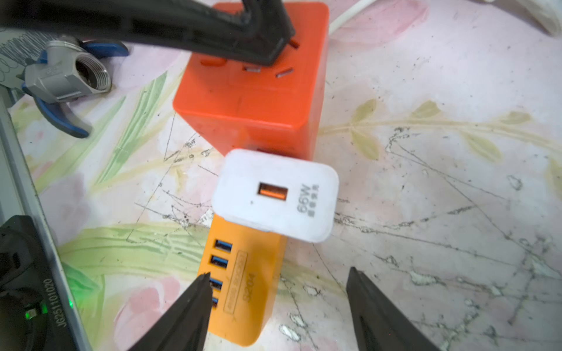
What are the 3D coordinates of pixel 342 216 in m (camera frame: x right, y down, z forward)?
(0.049, 0.031, 0.150)

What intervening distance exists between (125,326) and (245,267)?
0.137 meters

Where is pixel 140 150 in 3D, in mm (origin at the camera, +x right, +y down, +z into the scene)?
(-139, -21, 200)

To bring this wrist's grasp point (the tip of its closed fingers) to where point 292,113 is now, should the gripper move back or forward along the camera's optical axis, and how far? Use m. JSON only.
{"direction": "back", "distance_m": 0.018}

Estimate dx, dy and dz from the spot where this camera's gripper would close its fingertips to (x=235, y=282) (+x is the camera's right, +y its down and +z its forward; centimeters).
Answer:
(-2.4, 0.5, 1.2)

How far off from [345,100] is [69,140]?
0.985 ft

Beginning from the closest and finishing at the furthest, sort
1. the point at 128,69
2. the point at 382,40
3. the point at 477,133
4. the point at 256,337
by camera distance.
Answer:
the point at 256,337 < the point at 477,133 < the point at 382,40 < the point at 128,69

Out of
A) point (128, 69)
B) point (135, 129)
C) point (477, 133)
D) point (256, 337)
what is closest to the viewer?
point (256, 337)

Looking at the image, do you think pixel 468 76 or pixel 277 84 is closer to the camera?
pixel 277 84

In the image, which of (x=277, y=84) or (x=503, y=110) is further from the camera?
(x=503, y=110)

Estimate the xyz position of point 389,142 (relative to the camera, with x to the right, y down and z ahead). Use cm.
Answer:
(8.9, -2.2, 15.7)

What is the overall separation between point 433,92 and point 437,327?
0.519 ft

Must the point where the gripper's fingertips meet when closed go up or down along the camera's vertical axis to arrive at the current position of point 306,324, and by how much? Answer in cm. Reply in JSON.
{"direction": "down", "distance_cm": 4.9}

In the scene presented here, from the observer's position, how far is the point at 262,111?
0.080 metres

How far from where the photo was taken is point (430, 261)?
13.3 centimetres

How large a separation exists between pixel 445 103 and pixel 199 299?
0.680 ft

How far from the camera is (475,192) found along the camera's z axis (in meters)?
0.138

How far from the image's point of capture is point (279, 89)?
0.081 meters

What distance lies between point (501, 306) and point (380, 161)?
10.8 centimetres

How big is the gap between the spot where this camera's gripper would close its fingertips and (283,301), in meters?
0.062

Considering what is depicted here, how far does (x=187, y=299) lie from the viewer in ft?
0.253

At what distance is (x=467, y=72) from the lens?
158 millimetres

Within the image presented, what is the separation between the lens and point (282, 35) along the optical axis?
0.242 ft

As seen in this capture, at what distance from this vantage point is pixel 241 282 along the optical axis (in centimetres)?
10.7

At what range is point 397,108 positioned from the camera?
16.2cm

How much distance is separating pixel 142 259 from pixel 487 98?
0.306 metres

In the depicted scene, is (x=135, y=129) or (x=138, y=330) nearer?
(x=138, y=330)
